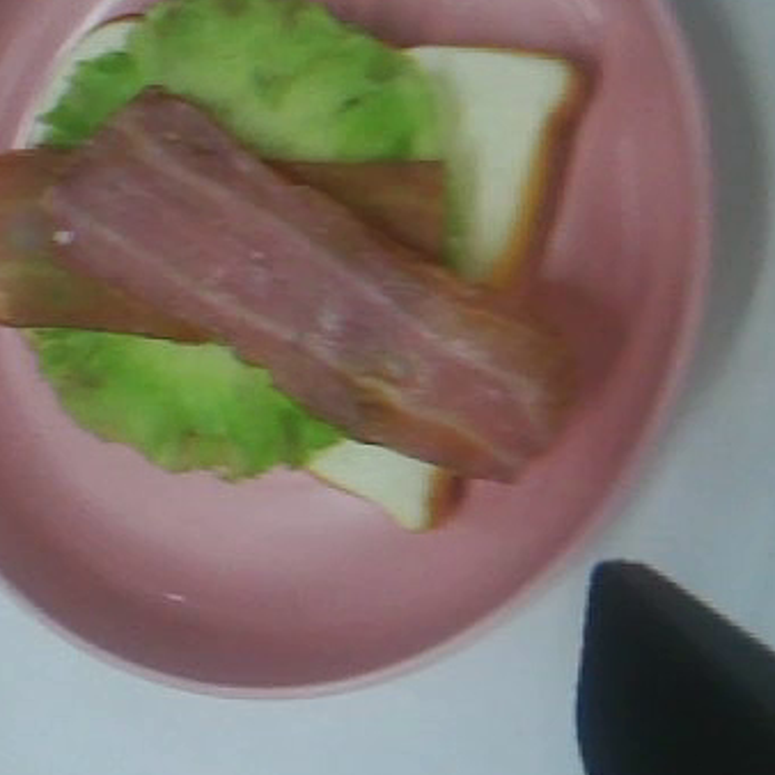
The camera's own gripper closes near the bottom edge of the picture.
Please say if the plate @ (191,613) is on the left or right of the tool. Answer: Left.
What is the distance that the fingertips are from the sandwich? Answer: ~0.152 metres.
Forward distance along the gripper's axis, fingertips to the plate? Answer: ~0.155 metres.
